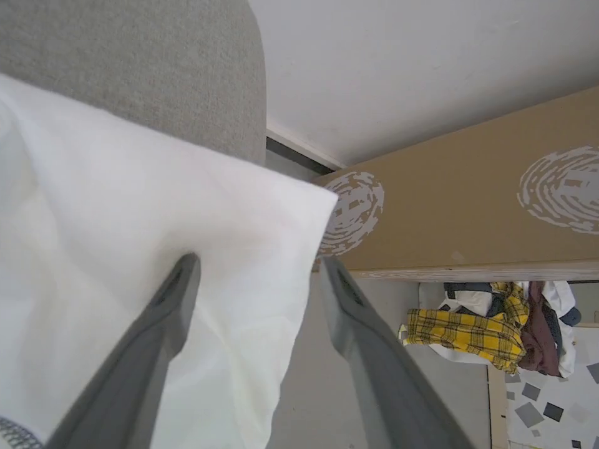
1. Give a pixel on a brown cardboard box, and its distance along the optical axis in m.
(454, 206), 0.566 metres
